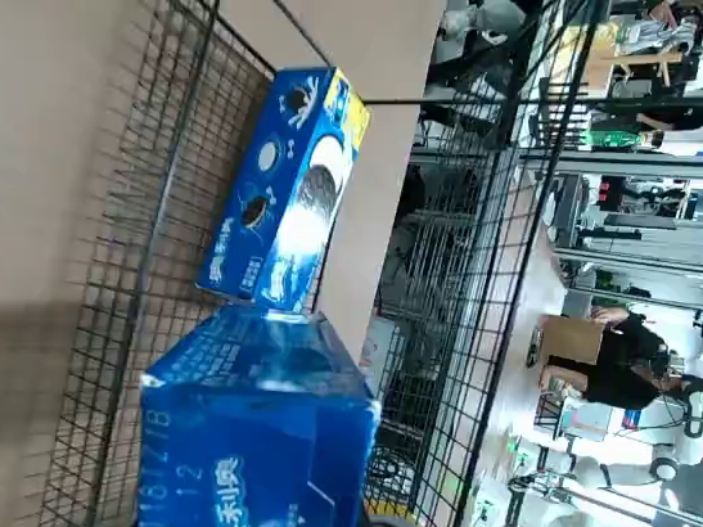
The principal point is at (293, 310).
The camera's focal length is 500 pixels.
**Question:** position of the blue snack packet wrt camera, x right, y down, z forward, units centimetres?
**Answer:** (-0.8, 2.7, 8.9)

